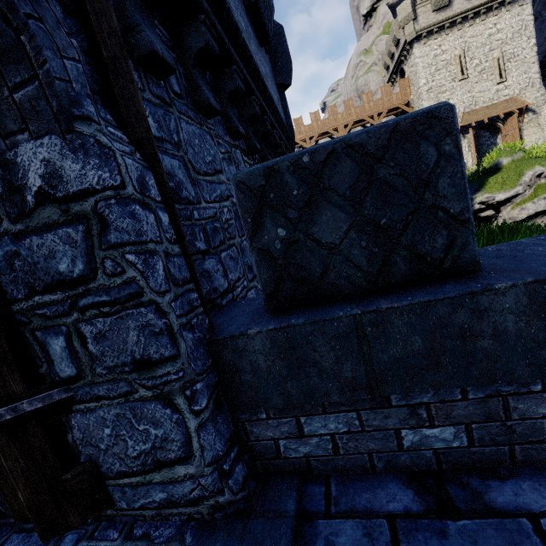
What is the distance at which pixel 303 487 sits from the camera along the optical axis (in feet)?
5.65

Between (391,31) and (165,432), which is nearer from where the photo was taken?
(165,432)

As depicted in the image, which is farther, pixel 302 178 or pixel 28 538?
pixel 28 538

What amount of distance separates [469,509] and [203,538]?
1.44 meters

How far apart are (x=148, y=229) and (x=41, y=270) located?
2.12ft

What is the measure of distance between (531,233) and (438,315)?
27.9ft

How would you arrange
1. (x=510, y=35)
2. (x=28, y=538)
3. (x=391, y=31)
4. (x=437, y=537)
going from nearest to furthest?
(x=437, y=537) → (x=28, y=538) → (x=510, y=35) → (x=391, y=31)

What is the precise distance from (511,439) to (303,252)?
61.3 inches

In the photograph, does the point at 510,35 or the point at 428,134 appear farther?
the point at 510,35

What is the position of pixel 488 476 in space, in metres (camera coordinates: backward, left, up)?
(-1.52, -1.20, -1.13)

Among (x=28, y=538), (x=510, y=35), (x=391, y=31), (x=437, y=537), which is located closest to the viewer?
(x=437, y=537)

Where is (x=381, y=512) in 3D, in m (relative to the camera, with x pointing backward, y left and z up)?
(-1.49, -0.59, -1.30)

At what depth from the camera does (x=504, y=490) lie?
1.43 meters

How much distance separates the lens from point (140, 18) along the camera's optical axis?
206cm

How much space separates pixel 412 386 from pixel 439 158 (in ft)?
4.24

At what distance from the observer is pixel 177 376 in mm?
1509

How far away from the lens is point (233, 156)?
400 cm

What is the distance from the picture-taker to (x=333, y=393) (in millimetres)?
1647

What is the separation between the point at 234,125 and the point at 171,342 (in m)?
3.50

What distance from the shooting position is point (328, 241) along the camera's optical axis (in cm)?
175

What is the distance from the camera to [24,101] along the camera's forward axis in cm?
129

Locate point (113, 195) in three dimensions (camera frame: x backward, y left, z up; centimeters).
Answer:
(-136, 80, 38)

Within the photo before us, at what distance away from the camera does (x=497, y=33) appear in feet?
83.2
